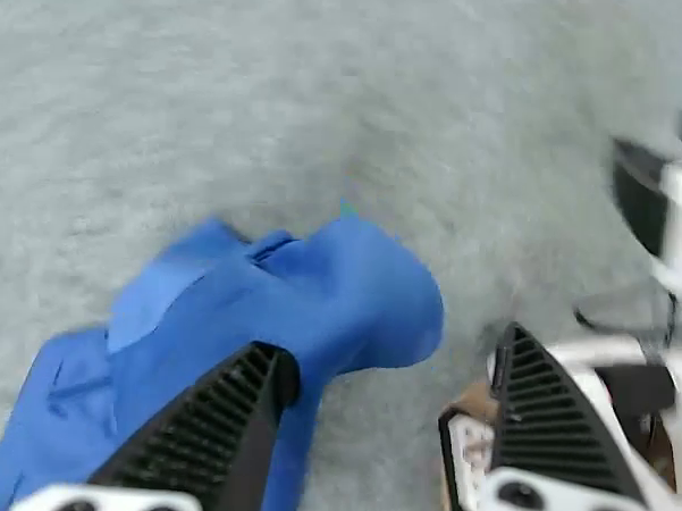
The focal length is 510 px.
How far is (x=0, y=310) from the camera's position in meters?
0.32

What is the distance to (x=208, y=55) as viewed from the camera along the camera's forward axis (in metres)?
0.38

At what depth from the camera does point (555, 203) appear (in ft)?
1.27

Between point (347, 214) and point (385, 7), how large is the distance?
0.587 ft

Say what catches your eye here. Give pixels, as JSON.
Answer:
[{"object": "blue shirt", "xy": [319, 304]}]

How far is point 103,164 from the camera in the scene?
1.159ft

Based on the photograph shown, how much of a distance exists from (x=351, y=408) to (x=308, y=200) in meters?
0.14

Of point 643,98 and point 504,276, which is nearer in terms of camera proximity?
point 504,276

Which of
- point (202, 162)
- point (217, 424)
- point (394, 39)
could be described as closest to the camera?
point (217, 424)

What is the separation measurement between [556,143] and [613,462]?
364mm

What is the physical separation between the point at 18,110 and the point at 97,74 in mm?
59

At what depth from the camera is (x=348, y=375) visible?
339 mm

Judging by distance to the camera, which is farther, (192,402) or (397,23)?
(397,23)

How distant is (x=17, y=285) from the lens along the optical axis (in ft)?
1.07

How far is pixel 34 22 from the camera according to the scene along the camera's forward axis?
1.220 ft

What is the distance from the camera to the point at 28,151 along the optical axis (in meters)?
0.35

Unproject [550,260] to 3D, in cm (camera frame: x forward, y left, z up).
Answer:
(37.6, -15.1, -0.4)

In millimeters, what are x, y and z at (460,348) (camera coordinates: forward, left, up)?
(351, -80, -62)
